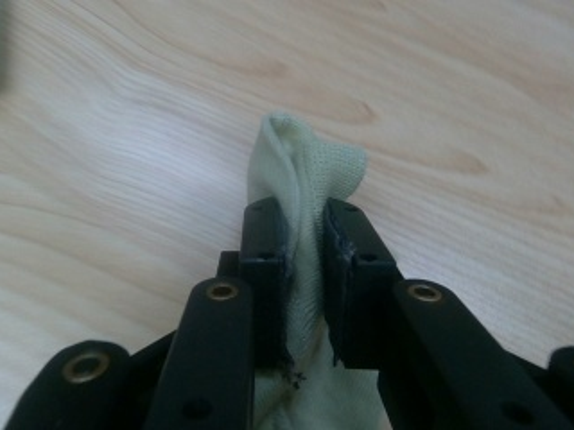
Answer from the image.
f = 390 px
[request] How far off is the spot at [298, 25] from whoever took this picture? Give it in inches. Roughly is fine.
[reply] 7
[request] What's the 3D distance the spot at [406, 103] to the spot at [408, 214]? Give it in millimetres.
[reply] 52
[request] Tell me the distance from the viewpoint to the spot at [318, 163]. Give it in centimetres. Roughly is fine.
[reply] 11
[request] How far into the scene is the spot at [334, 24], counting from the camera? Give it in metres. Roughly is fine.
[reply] 0.18
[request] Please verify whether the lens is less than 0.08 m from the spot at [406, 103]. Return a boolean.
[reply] false
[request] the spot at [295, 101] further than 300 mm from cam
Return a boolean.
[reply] false
